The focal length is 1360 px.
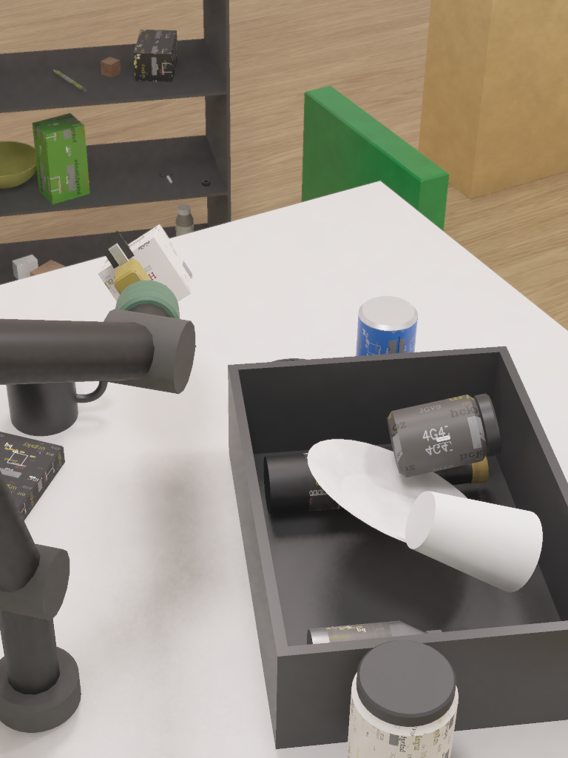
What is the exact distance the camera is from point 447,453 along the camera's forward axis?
1332 millimetres

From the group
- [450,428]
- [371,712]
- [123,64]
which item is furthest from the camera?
[123,64]

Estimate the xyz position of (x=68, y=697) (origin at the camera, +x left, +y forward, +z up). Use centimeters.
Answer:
(18.8, 118.4, -27.8)

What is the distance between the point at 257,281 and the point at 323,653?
0.746 m

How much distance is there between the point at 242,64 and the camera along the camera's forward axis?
13.364ft

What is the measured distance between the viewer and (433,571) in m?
1.351

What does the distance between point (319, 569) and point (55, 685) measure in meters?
0.296

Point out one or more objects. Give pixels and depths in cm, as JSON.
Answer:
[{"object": "cup", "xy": [476, 538], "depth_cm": 118.6}]

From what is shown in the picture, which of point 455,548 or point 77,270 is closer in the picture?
point 455,548

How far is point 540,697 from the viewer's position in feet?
3.895

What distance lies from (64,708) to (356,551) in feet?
1.124

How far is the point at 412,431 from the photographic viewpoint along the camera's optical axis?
133.1 centimetres

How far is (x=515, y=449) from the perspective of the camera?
141.7 centimetres

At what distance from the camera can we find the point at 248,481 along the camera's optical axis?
1278mm

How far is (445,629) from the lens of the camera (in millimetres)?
1290

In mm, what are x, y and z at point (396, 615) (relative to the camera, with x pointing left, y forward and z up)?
(-108, 1304, -227)

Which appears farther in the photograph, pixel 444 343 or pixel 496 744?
pixel 444 343

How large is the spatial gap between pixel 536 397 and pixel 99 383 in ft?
1.657
